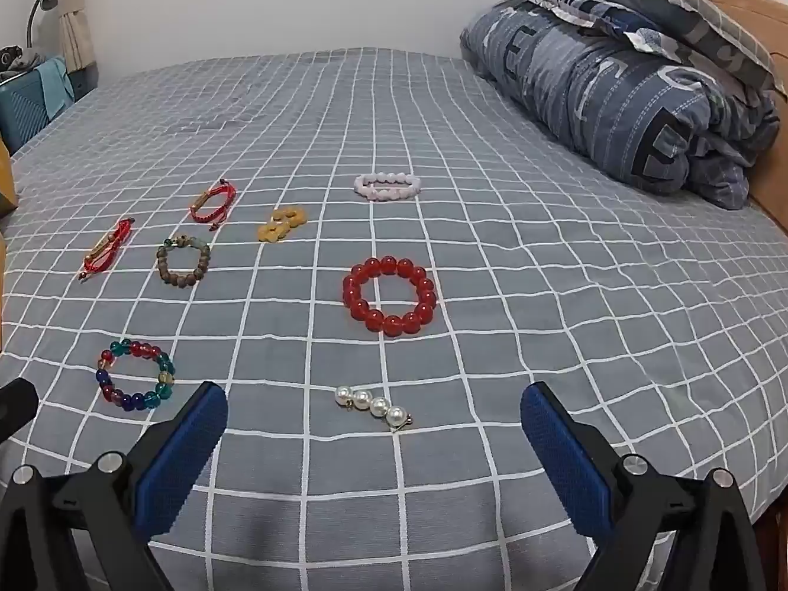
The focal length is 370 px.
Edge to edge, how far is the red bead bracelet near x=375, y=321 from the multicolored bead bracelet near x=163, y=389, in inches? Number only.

5.1

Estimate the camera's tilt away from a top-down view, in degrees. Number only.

47

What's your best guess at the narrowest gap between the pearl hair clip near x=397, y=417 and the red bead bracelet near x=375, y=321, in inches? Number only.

2.0

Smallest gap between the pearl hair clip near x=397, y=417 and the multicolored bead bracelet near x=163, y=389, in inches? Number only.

4.2

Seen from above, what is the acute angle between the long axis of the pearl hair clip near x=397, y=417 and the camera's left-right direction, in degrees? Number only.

26

